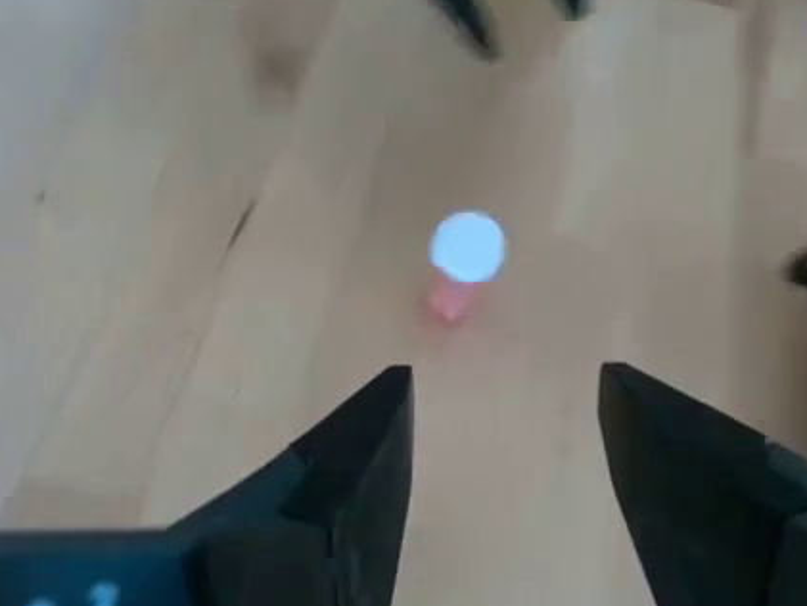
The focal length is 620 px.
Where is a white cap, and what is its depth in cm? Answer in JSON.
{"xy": [468, 240], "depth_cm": 23.1}
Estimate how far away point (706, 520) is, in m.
0.07
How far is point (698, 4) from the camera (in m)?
0.39
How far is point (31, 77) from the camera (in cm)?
30.1
